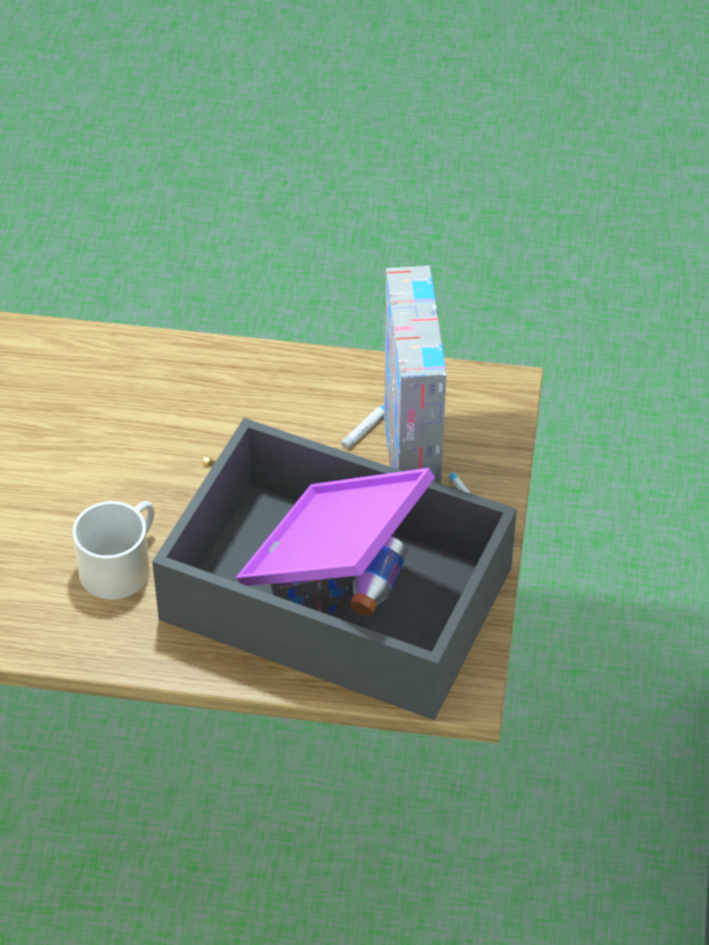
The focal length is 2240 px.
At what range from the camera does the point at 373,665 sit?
8.902ft

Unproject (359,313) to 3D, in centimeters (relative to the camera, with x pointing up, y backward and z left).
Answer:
(29.7, -417.7, -0.9)

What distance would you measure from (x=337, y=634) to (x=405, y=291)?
1.474 ft

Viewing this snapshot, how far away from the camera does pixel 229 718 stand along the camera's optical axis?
141.20 inches

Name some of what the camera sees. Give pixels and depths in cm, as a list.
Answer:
- bottle (378, 577): 274.7 cm
- tray (336, 528): 277.4 cm

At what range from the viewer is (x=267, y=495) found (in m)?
2.97

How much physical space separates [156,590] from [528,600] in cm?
109.1

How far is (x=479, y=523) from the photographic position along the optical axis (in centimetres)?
283.9

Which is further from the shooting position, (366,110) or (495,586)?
(366,110)

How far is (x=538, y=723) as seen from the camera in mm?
3580

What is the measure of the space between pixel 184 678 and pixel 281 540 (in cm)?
21.4

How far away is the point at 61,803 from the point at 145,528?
813 millimetres

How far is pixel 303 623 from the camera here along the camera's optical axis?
2.71 metres

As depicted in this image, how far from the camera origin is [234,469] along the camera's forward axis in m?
2.90

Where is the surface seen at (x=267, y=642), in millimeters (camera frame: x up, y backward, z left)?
(-211, -2775, 108)

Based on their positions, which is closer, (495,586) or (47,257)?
(495,586)

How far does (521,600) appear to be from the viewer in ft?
12.28
